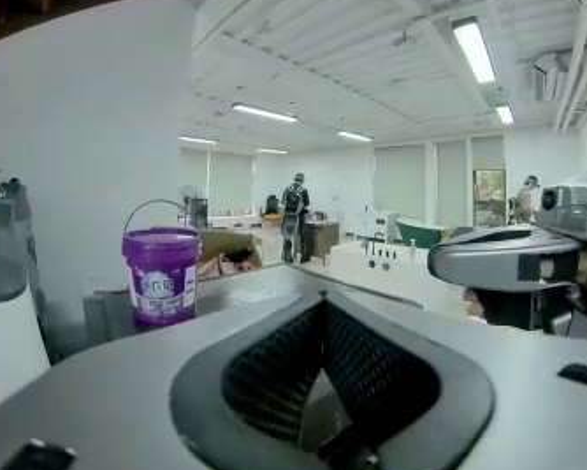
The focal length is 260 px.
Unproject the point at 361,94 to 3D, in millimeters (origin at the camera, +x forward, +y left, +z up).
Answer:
(3550, -1034, 2120)

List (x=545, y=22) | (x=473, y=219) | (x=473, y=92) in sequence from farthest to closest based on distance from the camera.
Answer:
1. (x=473, y=219)
2. (x=473, y=92)
3. (x=545, y=22)

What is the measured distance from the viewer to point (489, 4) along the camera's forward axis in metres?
1.032

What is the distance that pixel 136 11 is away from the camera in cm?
108.1

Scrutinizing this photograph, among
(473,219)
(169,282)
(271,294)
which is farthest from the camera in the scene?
(473,219)

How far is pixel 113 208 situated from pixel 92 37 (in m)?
0.956

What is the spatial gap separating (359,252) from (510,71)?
3.079 metres

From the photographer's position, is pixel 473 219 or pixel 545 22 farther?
pixel 473 219

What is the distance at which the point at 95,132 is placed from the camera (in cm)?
118.6

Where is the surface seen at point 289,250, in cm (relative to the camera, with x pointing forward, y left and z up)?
(494.6, 8.2, -29.3)

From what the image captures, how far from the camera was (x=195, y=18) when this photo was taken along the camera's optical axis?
1377 mm

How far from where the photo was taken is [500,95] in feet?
9.484

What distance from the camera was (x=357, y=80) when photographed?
3080mm

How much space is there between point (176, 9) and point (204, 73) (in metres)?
1.836

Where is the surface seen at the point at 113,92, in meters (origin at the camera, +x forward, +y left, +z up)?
(1.182, 1.028, 0.720)

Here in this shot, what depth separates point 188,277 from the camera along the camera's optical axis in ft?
1.802

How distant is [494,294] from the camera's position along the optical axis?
0.620ft

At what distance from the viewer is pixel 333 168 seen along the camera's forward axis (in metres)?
5.810

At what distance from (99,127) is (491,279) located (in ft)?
5.498

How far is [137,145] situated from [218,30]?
117.2cm

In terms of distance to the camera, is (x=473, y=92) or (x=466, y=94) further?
(x=466, y=94)

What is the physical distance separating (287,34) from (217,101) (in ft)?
7.596
